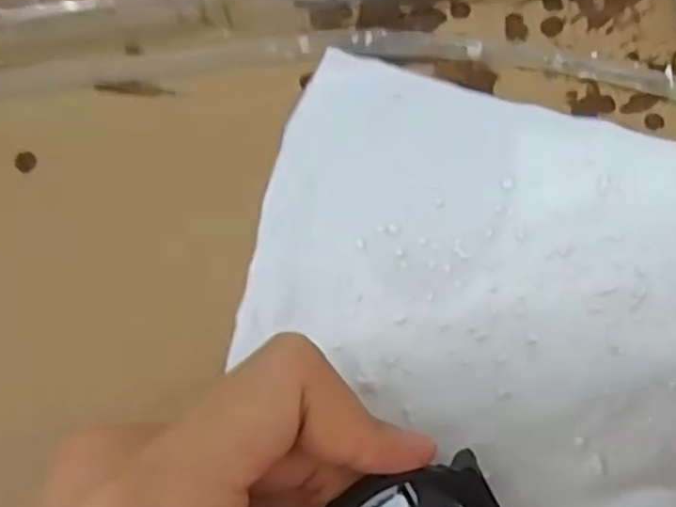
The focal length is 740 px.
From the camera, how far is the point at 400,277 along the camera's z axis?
202 millimetres

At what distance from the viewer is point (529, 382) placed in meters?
0.191

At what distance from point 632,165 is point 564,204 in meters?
0.023

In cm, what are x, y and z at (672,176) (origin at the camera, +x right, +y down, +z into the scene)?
(9.5, -2.2, 19.7)

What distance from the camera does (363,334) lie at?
19.9 centimetres

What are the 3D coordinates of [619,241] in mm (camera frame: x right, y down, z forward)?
(78, -4, 196)

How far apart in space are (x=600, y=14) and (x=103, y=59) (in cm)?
14.4

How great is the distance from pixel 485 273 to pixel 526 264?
11 mm

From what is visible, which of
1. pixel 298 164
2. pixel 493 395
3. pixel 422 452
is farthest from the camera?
pixel 298 164

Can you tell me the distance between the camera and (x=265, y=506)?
0.177 metres

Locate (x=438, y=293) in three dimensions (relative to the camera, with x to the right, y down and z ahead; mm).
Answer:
(28, 11, 200)

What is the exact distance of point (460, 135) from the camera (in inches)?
8.18

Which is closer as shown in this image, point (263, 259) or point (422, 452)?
point (422, 452)

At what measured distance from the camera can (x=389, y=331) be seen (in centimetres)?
19.8

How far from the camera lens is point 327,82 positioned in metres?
0.215

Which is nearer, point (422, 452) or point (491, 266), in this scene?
point (422, 452)

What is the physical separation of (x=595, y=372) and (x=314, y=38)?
122mm

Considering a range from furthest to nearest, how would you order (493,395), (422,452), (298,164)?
1. (298,164)
2. (493,395)
3. (422,452)

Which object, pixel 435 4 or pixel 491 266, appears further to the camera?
pixel 435 4

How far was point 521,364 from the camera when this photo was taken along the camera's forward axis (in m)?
0.193

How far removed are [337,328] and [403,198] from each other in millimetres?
41

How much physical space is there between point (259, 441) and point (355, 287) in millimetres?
70

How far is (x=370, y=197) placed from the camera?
0.681ft
